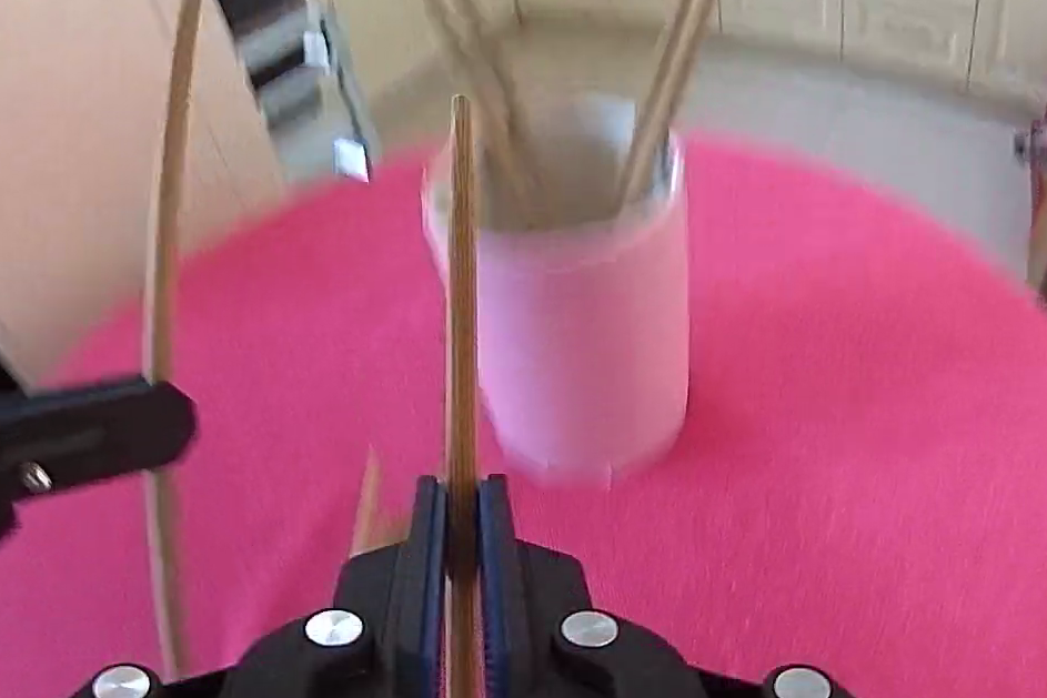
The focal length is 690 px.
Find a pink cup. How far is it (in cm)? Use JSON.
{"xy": [582, 319], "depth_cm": 18.7}
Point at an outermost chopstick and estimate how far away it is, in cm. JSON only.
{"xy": [169, 589], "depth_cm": 13.0}
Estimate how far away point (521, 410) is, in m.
0.231
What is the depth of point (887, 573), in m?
0.182
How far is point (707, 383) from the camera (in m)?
0.257
